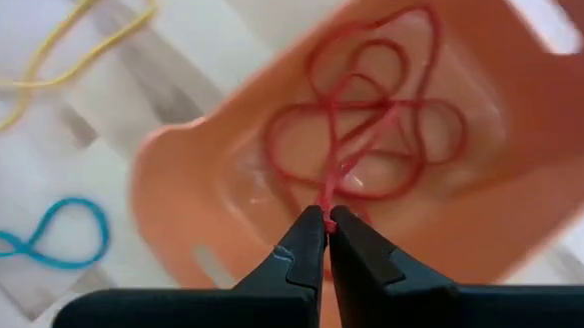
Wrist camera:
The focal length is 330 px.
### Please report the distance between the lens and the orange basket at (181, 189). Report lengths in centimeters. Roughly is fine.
approximately 13 centimeters

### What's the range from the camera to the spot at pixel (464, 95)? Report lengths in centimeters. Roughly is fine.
approximately 15 centimeters

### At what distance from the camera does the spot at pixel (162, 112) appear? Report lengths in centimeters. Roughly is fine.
approximately 16 centimeters

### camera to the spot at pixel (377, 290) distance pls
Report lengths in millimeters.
approximately 61 millimeters

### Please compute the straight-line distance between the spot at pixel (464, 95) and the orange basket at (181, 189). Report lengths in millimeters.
approximately 132 millimeters

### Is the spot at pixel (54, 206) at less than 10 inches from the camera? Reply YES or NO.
YES

